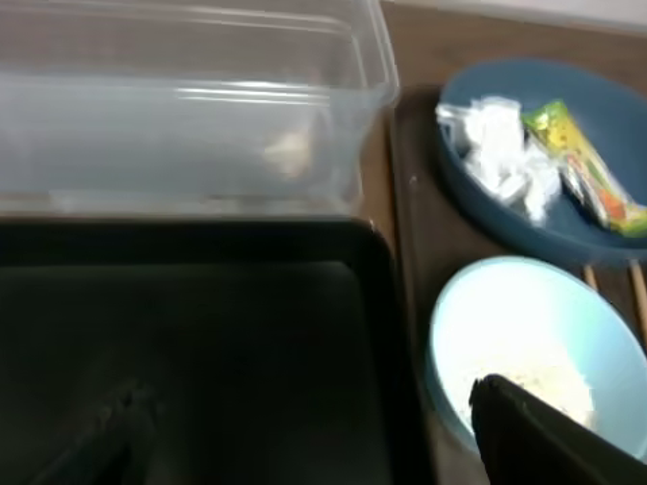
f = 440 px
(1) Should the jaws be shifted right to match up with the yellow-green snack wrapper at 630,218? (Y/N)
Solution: Y
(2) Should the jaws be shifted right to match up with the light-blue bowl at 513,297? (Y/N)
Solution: Y
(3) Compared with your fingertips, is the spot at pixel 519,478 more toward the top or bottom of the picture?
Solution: The spot at pixel 519,478 is closer to the bottom edge than the fingertips.
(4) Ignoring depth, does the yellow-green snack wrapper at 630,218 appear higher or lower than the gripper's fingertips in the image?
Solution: The yellow-green snack wrapper at 630,218 is higher in the image.
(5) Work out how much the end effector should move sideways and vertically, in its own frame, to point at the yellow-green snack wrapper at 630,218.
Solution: It's 23.8 centimetres to the right and 5.3 centimetres down.
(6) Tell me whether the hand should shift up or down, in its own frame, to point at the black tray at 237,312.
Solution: In the end effector's frame, the vertical direction toward the black tray at 237,312 is down.
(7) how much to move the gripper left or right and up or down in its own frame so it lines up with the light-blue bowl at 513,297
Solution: The alignment correction needed for the light-blue bowl at 513,297 in the gripper frame is 12.4 centimetres to the right and 7.6 centimetres down.
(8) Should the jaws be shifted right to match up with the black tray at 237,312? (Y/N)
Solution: N
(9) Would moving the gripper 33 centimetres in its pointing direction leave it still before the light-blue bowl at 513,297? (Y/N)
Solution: N
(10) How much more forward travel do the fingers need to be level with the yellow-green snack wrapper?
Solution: Still 23.0 centimetres.
